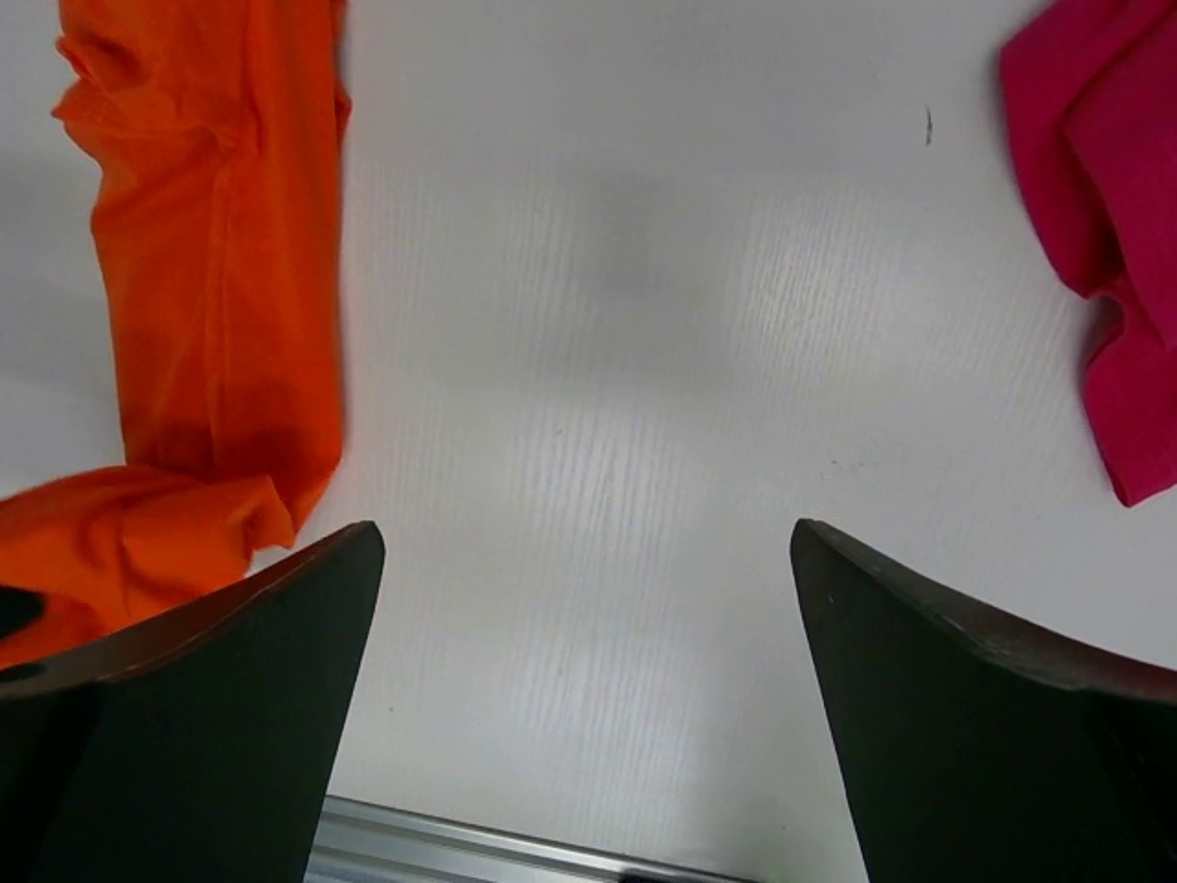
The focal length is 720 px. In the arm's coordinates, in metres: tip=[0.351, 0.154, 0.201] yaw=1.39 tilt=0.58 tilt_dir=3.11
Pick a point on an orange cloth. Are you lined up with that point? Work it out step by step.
Orange cloth: pixel (206, 105)
Going straight down, the gripper lands at: (629, 365)
Gap right in the image ~ -0.167 m
Gap up in the image ~ 0.107 m
Image right, in the arm's axes = (cos(yaw), sin(yaw)) = (cos(1.39), sin(1.39)) = (0.180, 0.984)
Image up, in the arm's axes = (-sin(yaw), cos(yaw)) = (-0.984, 0.180)
Move = gap right * image right + gap up * image up = -0.167 * (0.180, 0.984) + 0.107 * (-0.984, 0.180) = (-0.135, -0.145) m
Goal = tip + move = (0.351, 0.154) + (-0.135, -0.145) = (0.216, 0.009) m
Distance to move = sqrt((-0.135)**2 + (-0.145)**2) = 0.198 m
Lined up (within 0.02 m)? 0.198 >= 0.02, so no
